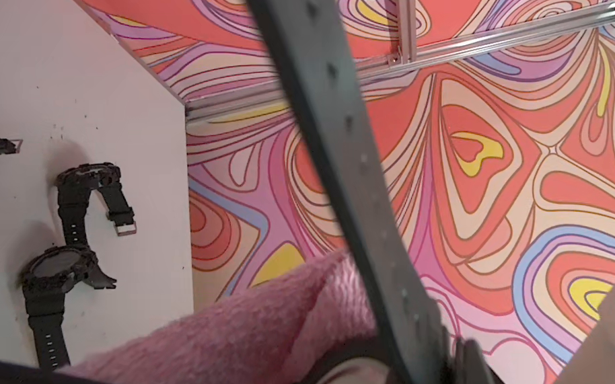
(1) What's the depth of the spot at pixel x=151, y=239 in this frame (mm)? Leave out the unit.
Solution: 725
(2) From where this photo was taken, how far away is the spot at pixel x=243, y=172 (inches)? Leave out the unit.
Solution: 37.0
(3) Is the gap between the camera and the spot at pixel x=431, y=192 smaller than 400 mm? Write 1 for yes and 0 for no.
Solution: 0
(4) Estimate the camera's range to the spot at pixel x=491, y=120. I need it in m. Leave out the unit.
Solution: 0.848
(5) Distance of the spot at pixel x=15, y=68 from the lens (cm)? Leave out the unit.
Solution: 54.1
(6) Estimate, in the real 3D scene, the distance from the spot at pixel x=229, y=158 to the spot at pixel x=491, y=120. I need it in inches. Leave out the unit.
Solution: 20.6
